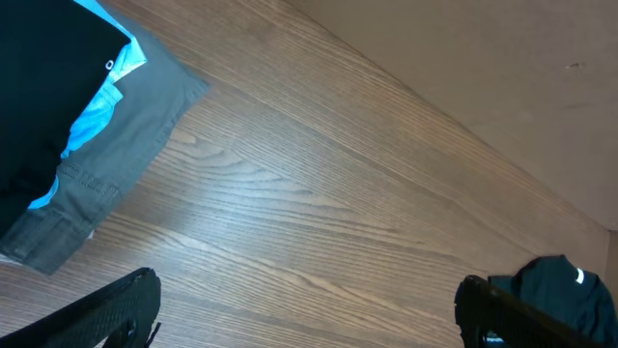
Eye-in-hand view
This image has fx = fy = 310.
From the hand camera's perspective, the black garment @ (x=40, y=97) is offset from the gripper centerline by 0.018 m up.
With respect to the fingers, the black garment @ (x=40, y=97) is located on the left.
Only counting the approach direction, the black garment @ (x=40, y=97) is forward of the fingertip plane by 0.182 m.
